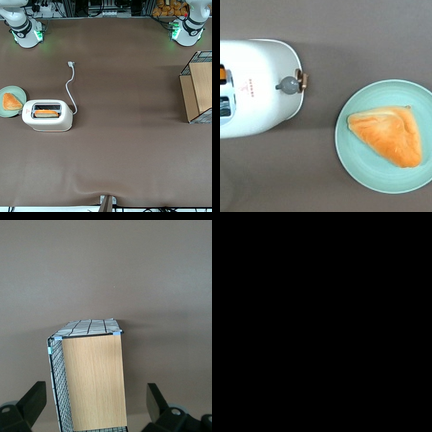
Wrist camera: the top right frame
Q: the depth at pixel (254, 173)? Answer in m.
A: It's about 0.693 m away.
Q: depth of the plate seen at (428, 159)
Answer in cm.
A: That's 62.3 cm.
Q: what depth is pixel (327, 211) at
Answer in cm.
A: Around 67.9 cm.
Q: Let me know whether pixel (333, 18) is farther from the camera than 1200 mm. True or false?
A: false
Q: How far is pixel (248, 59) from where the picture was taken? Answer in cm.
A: Roughly 49.7 cm from the viewpoint.
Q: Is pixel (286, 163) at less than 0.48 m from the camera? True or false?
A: false
